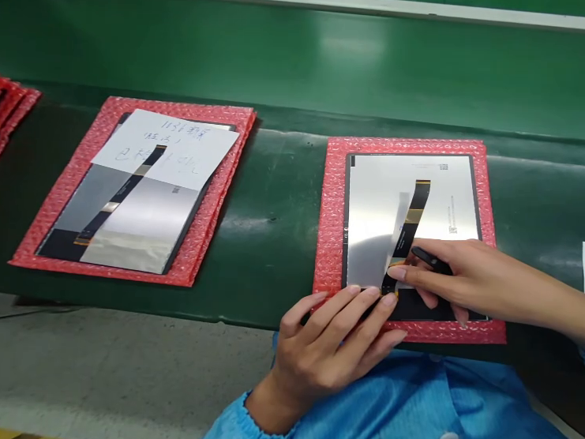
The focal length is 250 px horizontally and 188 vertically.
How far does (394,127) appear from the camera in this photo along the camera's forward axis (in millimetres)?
290

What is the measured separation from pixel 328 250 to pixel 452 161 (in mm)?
197

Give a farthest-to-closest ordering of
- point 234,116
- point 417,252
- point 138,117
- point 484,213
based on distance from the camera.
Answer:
point 138,117
point 234,116
point 484,213
point 417,252

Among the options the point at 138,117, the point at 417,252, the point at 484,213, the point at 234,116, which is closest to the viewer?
the point at 417,252

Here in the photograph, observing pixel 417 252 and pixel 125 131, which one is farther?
pixel 125 131

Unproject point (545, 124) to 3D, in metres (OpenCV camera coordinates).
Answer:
(0.329, -0.167, 0.237)

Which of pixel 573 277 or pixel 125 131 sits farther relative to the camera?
pixel 125 131

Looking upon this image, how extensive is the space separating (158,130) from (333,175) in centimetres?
23.5

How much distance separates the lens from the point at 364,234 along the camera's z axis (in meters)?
0.258

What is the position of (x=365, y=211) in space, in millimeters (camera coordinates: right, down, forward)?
(79, -11, 263)

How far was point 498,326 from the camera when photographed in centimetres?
20.8

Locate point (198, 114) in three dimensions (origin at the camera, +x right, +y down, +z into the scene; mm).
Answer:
(-114, -179, 351)

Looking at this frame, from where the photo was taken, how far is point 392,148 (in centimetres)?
26.8

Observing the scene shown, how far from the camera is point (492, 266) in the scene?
0.157 metres

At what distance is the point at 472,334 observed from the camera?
8.44 inches

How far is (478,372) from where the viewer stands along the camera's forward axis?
0.297 meters

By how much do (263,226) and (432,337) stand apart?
23.5 centimetres

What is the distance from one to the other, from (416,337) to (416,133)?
307 millimetres

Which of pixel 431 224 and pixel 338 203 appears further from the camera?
pixel 338 203

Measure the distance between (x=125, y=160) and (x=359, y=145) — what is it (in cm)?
28.4

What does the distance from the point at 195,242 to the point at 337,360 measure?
21.0cm

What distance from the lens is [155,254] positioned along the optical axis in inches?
12.72

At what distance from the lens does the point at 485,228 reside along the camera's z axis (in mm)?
226
